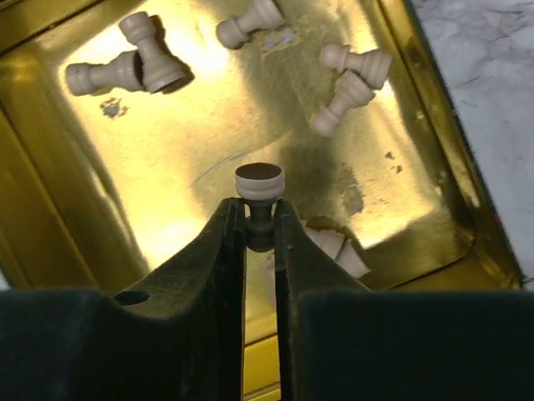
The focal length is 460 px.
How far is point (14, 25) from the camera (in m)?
0.176
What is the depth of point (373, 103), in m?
0.195
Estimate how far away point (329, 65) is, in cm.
18.7
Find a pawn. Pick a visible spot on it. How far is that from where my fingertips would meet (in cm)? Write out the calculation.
Where the fingertips would meet: at (261, 209), depth ≈ 14.9 cm
Pawn: at (264, 17), depth ≈ 17.8 cm
Forward = object depth - fingertip depth = 17.8 - 14.9 = 2.9 cm
Right of the fingertips ≈ 0.0 cm
Down from the fingertips ≈ -7.1 cm
Straight-line distance = √(forward² + right² + down²) = √(2.9² + 0.0² + (-7.1)²) = 7.7 cm
